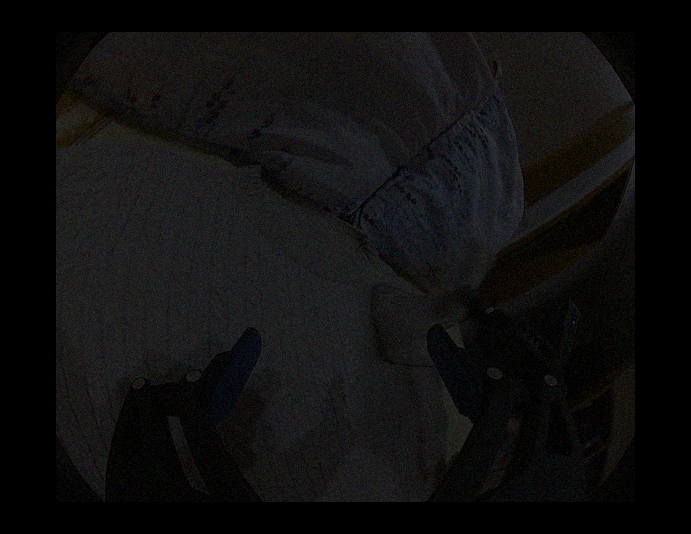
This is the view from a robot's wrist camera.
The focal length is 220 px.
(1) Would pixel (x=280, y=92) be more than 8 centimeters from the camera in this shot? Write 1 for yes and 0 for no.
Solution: 1
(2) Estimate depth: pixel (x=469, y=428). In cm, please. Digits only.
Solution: 38.0
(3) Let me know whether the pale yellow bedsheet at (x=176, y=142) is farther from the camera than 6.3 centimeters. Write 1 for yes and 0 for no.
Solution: 1
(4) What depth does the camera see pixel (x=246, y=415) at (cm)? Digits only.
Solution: 10.7
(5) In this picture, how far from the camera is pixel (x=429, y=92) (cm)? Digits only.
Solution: 17.5
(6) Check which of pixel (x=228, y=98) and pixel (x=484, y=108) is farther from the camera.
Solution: pixel (x=484, y=108)
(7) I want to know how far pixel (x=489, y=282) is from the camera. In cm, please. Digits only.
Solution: 151.7
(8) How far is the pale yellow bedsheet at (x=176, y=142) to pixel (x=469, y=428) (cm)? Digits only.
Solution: 74.6
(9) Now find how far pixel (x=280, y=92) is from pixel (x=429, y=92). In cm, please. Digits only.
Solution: 15.5
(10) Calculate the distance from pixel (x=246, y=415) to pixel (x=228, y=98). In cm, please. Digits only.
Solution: 24.6
